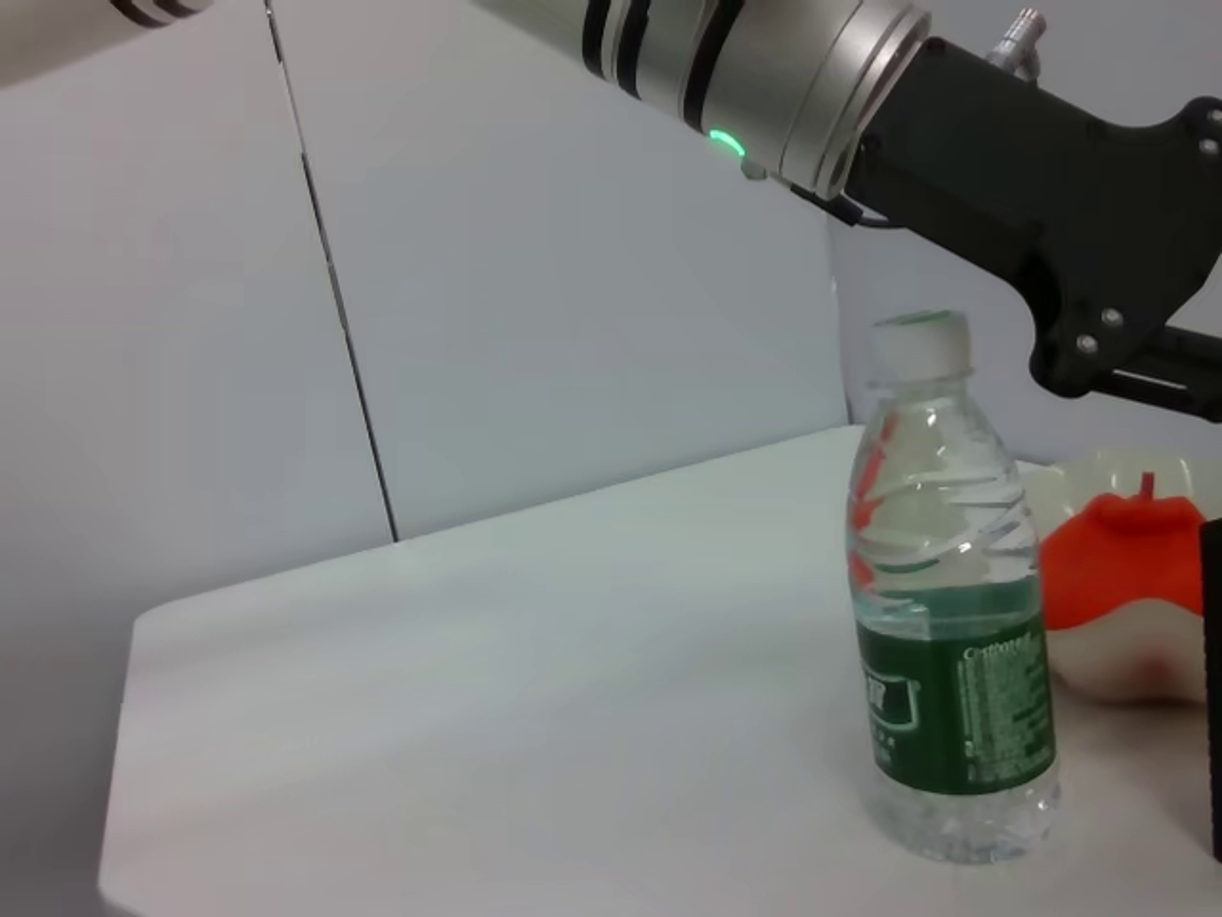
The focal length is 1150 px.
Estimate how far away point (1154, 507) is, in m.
0.48
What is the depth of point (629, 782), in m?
0.48
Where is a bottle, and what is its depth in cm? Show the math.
Position in the image: (953, 667)
Endpoints: (923, 316), (969, 862)
Span in the image = √((969 − 923)² + (862 − 316)²) = 548 px
Real span ≈ 18.1 cm
Distance from the camera = focal length × real span / span in the image = 1150 × 18.1 / 548 = 38.0 cm
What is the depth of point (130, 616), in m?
0.85
